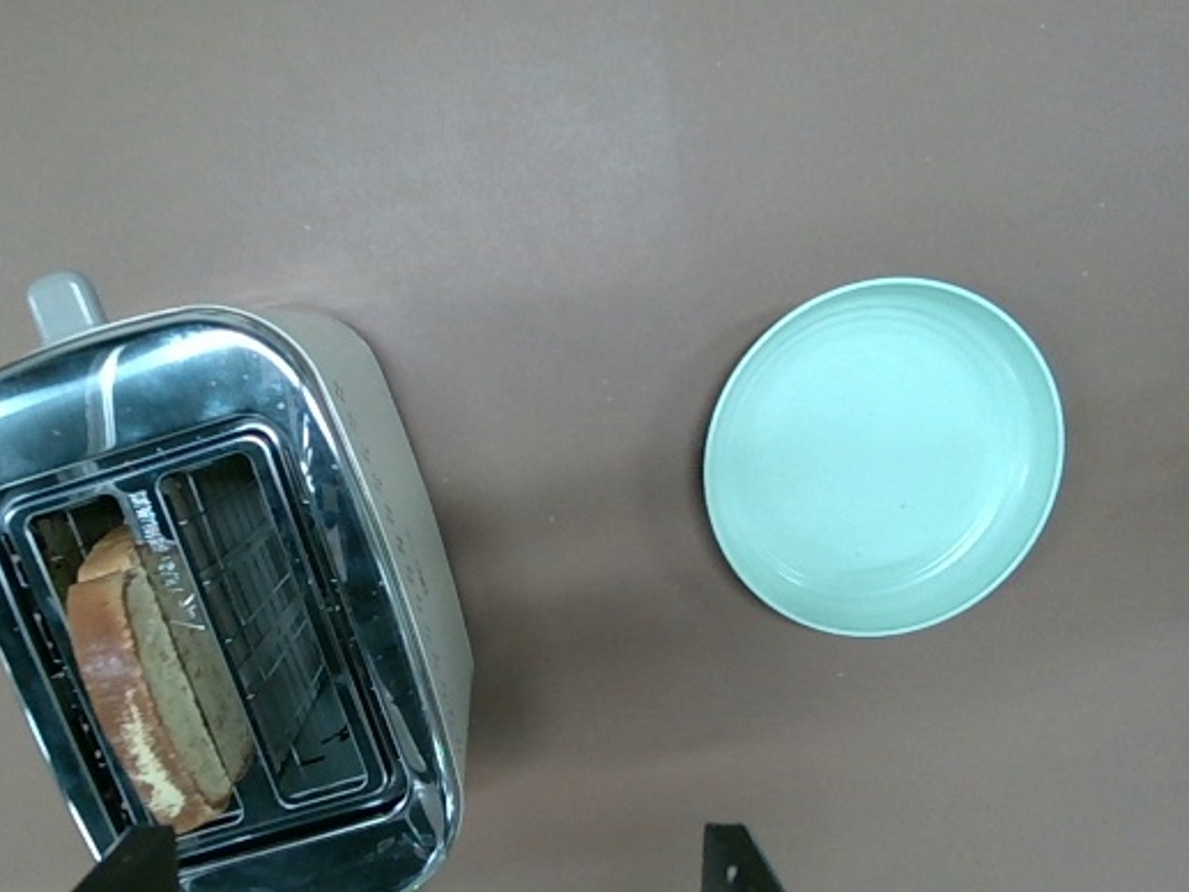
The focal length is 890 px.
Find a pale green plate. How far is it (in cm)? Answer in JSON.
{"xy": [884, 472], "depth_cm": 50.7}
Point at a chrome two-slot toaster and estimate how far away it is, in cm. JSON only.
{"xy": [233, 437], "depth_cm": 31.7}
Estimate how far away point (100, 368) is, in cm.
31.3
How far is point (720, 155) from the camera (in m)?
0.474
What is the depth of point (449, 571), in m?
0.512
